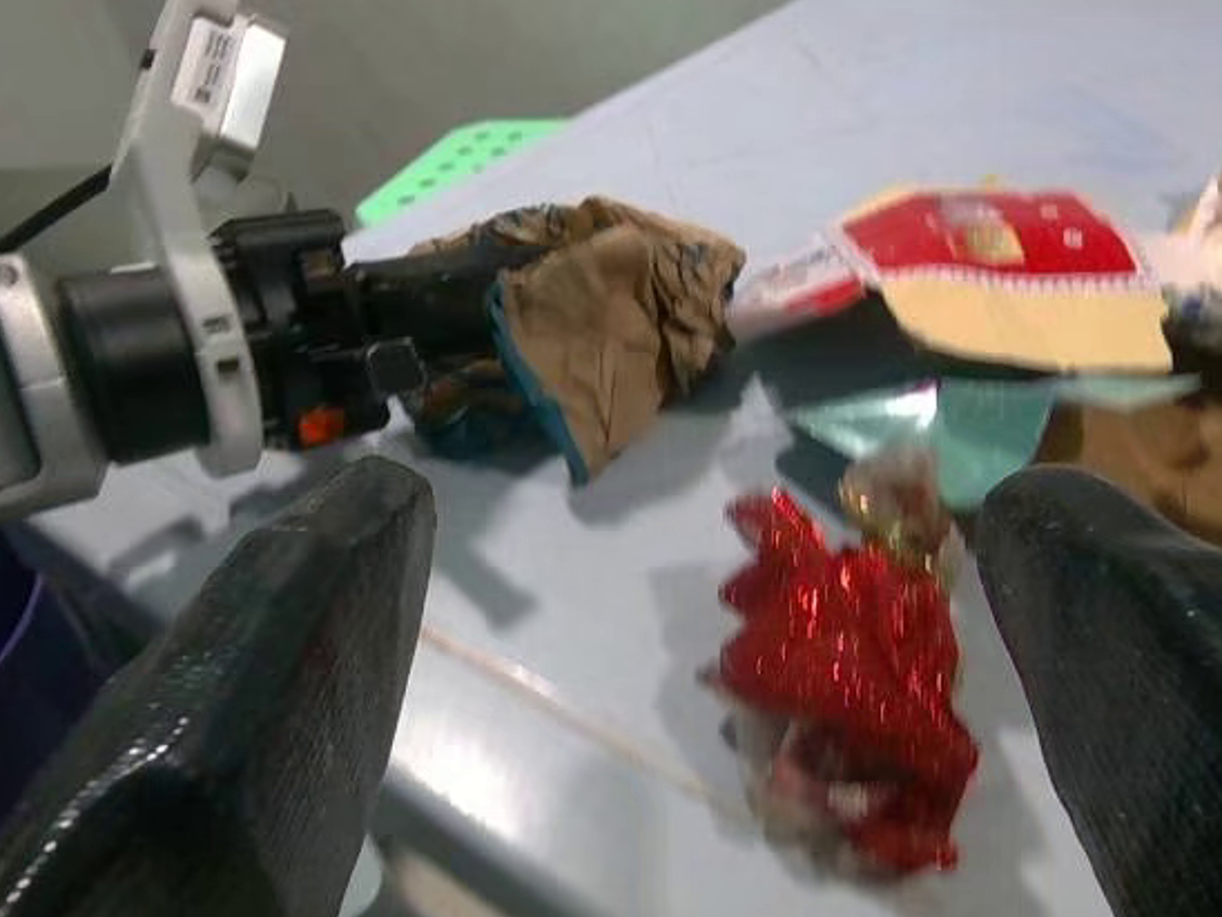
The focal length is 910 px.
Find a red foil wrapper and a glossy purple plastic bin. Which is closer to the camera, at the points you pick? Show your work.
Red foil wrapper: pixel (844, 654), depth ≈ 15.7 cm
Glossy purple plastic bin: pixel (7, 677), depth ≈ 44.9 cm
Compare the depths: 15.7 < 44.9
Answer: red foil wrapper
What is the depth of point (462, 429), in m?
0.270
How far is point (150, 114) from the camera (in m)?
0.202
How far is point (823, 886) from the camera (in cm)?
16.2
